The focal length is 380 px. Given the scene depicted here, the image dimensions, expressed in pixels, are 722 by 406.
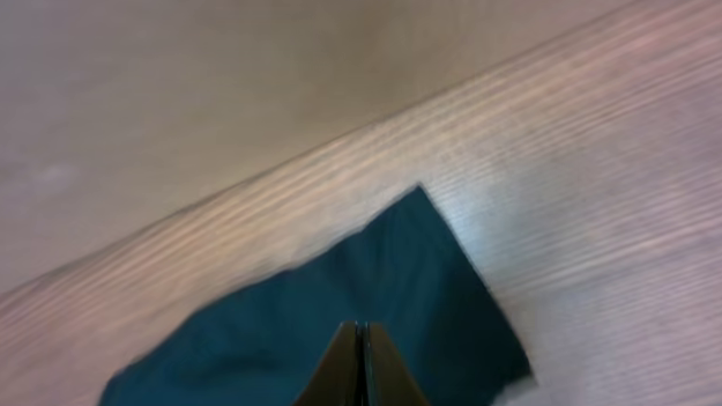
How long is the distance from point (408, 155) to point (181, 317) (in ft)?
0.791

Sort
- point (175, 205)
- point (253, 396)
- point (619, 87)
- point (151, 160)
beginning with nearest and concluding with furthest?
point (151, 160)
point (619, 87)
point (253, 396)
point (175, 205)

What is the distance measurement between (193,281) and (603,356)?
0.321 m

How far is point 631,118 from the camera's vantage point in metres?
0.263

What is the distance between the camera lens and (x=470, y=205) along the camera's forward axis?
11.06 inches

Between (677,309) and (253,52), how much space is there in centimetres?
29.5

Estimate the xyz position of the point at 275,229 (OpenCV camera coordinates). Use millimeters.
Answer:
(-73, 23, 320)

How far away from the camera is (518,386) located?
0.819 feet

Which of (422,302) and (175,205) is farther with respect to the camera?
(175,205)

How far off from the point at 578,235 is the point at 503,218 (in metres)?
0.050

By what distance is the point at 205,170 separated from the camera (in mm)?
283

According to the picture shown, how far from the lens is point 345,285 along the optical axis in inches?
11.48

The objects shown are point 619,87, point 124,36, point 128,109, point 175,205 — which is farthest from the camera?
point 175,205

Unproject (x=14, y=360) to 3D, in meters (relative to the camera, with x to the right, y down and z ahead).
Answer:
(-0.343, 0.155, 0.368)

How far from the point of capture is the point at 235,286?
32.0cm

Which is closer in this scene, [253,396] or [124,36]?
[124,36]

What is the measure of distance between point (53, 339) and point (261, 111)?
32.7 centimetres

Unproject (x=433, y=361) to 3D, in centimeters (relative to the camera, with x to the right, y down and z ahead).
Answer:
(5.2, 11.2, 26.5)

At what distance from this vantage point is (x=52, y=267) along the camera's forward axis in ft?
1.143

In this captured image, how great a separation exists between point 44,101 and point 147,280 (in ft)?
0.731

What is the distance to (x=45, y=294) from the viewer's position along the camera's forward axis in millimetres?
374

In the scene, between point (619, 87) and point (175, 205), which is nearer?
point (619, 87)

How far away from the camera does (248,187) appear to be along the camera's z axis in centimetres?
33.3
